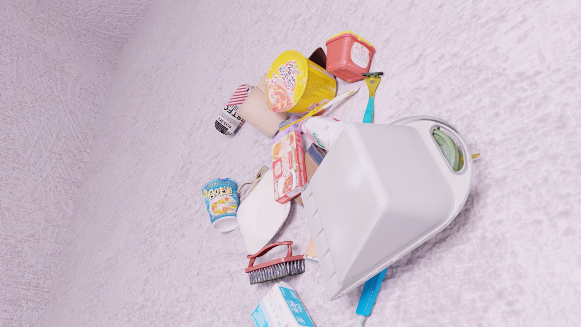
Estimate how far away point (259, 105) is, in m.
0.982
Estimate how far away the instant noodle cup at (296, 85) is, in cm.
92.3
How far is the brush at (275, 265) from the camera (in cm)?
83.8
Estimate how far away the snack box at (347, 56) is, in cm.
86.8
